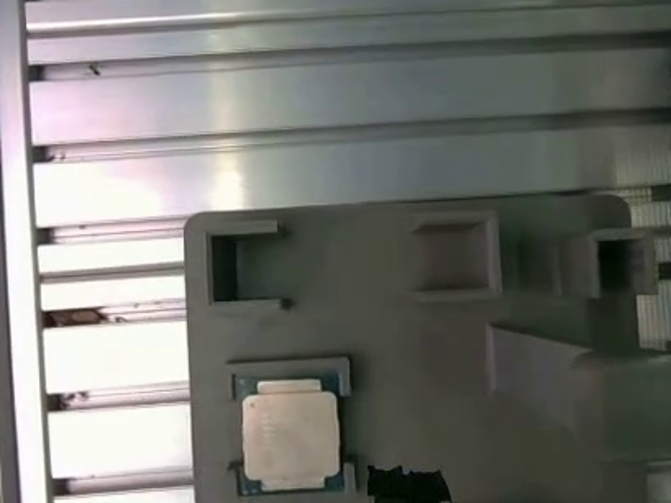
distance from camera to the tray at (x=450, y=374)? 309 mm
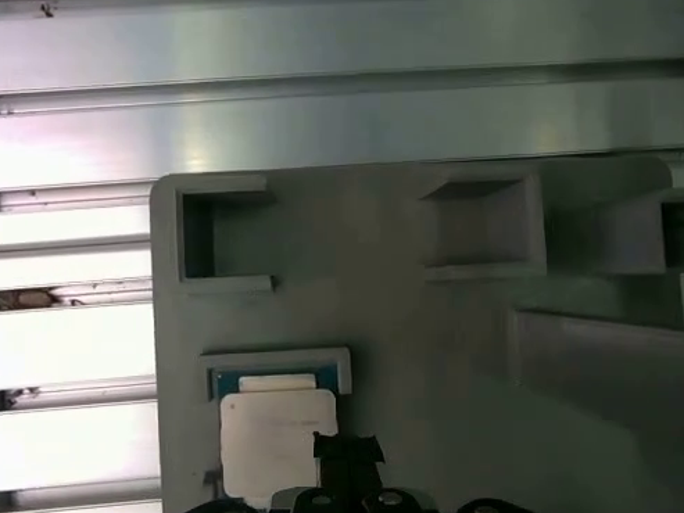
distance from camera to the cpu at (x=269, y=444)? 201 mm
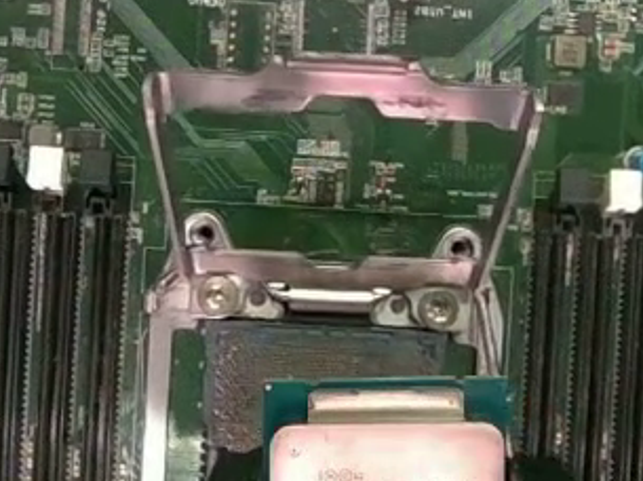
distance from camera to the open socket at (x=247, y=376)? 181 mm
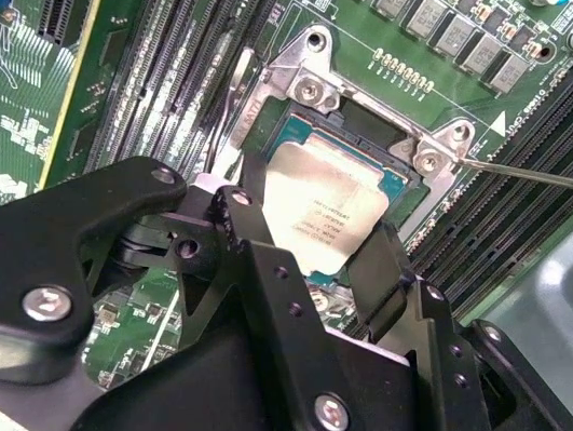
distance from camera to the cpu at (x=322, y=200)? 145 mm
